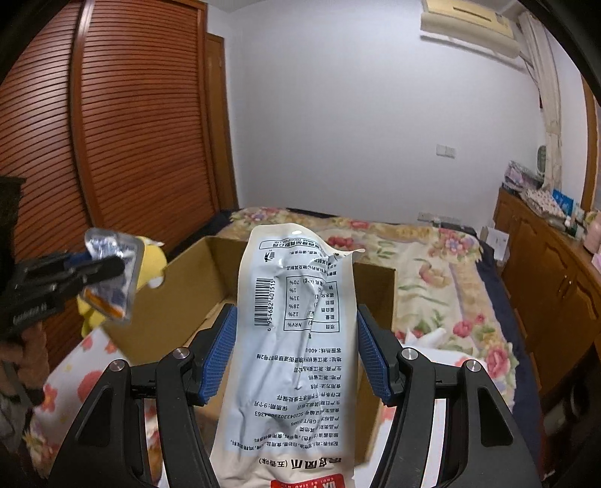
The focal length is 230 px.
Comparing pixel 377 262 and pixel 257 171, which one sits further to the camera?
pixel 257 171

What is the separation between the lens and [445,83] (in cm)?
115.8

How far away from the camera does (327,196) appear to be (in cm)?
206.9

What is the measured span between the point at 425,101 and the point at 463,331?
166.5 cm

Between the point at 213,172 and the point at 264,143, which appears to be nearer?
the point at 213,172

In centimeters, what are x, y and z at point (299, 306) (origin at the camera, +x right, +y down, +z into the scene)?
(0.2, 3.0, 11.8)

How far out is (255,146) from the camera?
204.3 centimetres

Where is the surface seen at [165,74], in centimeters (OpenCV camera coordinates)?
(-57.5, -77.6, 68.5)

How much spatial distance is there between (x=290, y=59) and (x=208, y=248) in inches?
76.77

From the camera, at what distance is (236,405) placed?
3.57 inches

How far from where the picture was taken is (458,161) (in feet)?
4.751

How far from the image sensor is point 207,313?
373 millimetres

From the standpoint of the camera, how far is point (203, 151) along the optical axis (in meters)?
1.077

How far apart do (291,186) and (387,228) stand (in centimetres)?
121.1

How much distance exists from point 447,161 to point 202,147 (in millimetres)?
1792

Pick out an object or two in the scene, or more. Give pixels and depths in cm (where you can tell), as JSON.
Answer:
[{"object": "box", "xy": [195, 285], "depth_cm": 35.0}, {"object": "long white snack bag", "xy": [289, 357], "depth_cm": 10.5}, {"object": "slatted wardrobe", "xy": [94, 131]}]

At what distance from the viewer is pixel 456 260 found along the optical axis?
91.4cm

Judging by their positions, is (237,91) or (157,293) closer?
(157,293)
